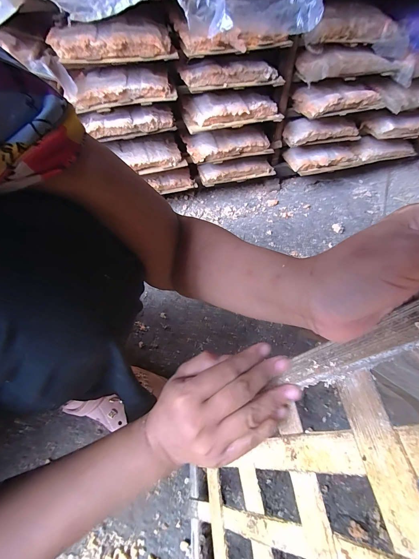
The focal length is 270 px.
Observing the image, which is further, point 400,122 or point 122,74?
point 400,122

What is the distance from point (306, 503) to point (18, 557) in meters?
0.220

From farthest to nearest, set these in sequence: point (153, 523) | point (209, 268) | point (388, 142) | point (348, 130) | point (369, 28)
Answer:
point (388, 142) > point (348, 130) > point (369, 28) > point (153, 523) > point (209, 268)

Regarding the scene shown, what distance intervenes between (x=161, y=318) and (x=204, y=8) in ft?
1.979

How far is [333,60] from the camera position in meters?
0.623

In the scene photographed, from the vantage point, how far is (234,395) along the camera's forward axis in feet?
0.724

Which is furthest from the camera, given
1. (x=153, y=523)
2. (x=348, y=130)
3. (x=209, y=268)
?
(x=348, y=130)

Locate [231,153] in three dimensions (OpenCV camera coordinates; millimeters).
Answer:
(69, -353, 758)

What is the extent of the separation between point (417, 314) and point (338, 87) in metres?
0.795

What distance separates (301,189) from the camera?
0.924 meters

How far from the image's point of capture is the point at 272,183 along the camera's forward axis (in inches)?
36.06

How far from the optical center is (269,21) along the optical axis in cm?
50.2

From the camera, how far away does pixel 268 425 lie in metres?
0.227

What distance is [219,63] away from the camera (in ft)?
2.037

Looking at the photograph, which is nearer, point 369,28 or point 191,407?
point 191,407

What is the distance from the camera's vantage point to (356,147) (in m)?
0.861

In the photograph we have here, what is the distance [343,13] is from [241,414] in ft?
2.777

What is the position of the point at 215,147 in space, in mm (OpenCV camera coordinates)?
(23, -364, 748)

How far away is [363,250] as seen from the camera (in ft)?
0.442

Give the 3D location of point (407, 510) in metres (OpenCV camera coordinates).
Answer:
(0.112, 0.129, 0.145)

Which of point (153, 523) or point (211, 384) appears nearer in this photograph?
point (211, 384)

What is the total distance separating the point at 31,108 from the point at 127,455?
10.86 inches

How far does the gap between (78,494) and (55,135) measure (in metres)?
0.274
